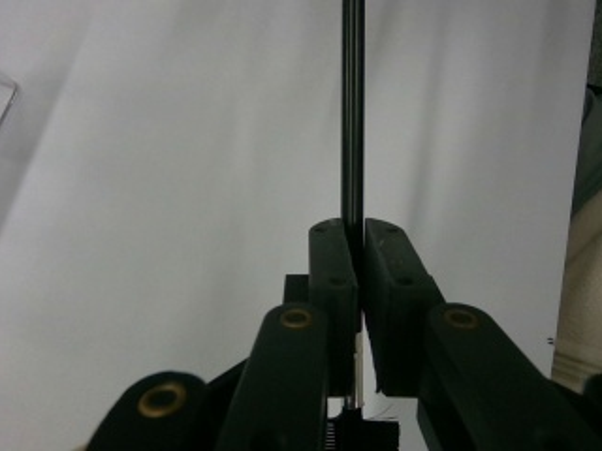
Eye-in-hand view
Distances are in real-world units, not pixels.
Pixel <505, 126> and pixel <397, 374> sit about 0.17 meters from each other.
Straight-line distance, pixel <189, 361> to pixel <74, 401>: 0.06 meters.
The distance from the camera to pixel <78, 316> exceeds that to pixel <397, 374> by 0.12 meters.
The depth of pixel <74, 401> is 0.19 meters.
